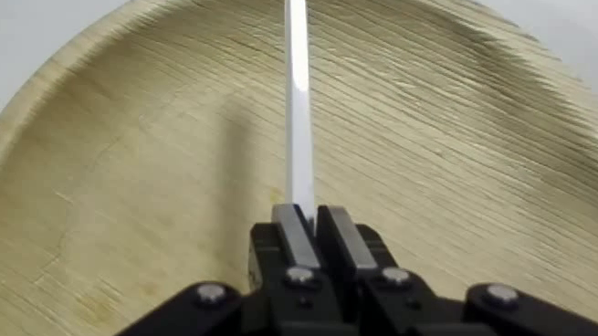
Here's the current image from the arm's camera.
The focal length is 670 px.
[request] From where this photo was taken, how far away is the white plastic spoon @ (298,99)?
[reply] 190 mm, roughly.
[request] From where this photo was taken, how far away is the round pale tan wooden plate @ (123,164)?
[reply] 236 mm, roughly.
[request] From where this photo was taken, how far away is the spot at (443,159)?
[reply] 248 mm, roughly.
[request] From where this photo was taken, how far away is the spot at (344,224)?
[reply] 160 mm, roughly.
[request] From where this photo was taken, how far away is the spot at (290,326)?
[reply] 108 mm, roughly.
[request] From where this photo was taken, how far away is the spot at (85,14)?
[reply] 249 mm, roughly.
